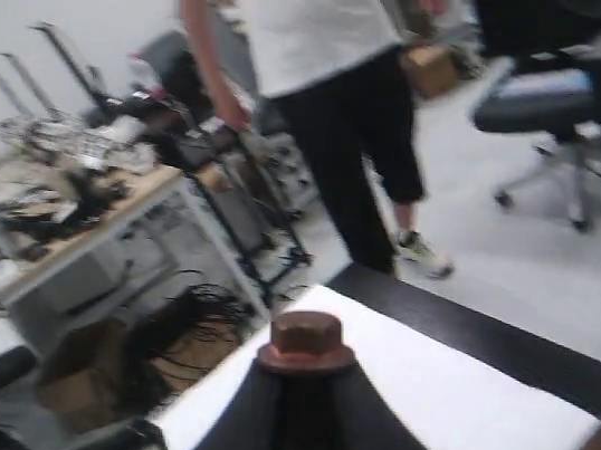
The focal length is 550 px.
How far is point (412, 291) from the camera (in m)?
0.833
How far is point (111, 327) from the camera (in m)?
2.229
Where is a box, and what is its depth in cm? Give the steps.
Pixel: (428, 66)
Endpoints: (420, 47), (443, 93)
Span in the image = √((443 - 420)² + (93 - 47)²) = 51 px
Actual span ≈ 29.0 cm
Distance from the camera = focal length × actual span / span in the image = 550 × 29.0 / 51 = 312.7 cm
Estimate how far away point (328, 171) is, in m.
1.535
